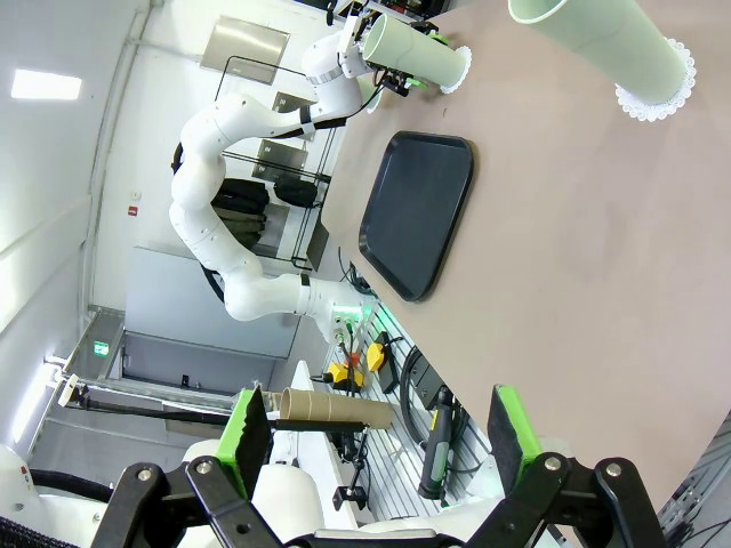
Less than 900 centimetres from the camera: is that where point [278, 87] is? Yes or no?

Yes.

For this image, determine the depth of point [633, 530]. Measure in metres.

0.065

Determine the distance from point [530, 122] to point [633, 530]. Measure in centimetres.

48.8

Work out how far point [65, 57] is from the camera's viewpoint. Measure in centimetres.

221.2

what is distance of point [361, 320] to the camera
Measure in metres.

1.141

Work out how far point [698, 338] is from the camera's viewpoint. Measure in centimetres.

23.7

